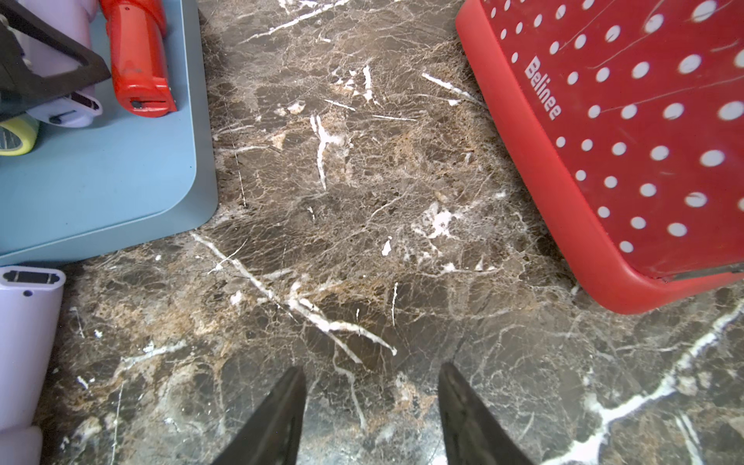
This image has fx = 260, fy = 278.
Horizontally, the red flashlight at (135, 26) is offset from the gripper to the left.
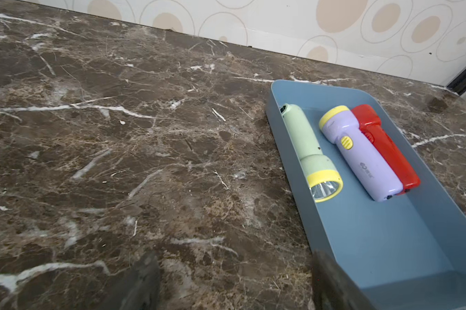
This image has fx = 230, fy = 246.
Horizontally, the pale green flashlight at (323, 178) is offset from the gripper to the right.
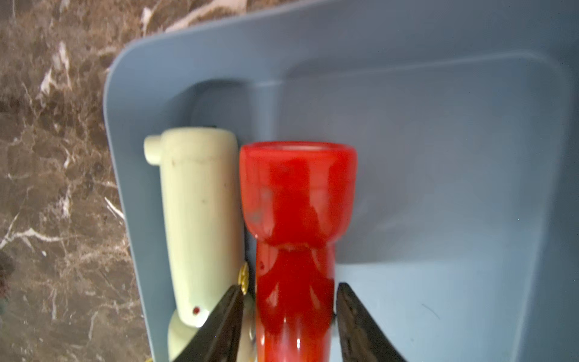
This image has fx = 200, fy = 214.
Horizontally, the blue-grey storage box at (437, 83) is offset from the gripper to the right.
